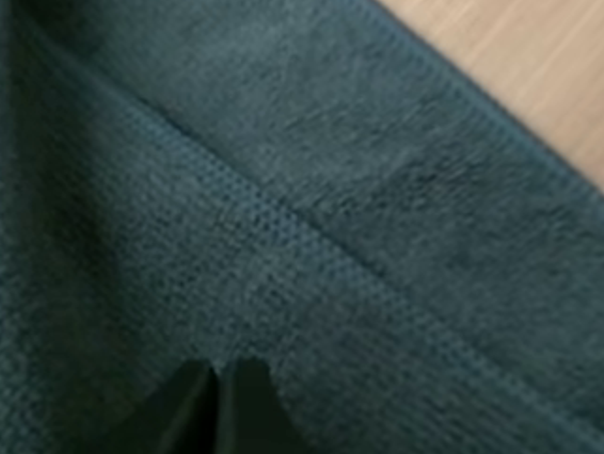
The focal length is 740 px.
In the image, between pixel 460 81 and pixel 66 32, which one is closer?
pixel 460 81

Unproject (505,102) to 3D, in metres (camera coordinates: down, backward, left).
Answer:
(-0.023, -0.135, -0.038)

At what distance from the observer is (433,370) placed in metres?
0.12

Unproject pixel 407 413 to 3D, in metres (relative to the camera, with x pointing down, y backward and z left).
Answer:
(0.031, -0.123, -0.017)

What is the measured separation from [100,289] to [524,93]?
8.8 centimetres

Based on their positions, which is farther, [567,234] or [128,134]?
[128,134]

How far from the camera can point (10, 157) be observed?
14.1 centimetres

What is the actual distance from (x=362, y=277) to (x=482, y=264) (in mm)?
21

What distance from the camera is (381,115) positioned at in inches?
5.38

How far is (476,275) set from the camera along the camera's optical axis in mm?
127

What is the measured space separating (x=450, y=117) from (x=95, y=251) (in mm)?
72

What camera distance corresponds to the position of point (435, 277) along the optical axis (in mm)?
128

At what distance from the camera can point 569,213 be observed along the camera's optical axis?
125 millimetres

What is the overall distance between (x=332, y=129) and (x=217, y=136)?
23 millimetres

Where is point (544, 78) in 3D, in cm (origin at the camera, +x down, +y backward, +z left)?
(-2.7, -13.4, -4.5)

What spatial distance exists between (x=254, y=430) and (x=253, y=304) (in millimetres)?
44

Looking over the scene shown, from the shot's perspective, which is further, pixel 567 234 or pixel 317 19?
pixel 317 19

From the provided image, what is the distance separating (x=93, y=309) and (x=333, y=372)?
0.156ft

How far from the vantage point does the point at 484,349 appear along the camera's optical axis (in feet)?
0.41

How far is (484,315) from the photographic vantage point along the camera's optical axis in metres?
0.12

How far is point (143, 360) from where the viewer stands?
0.448ft
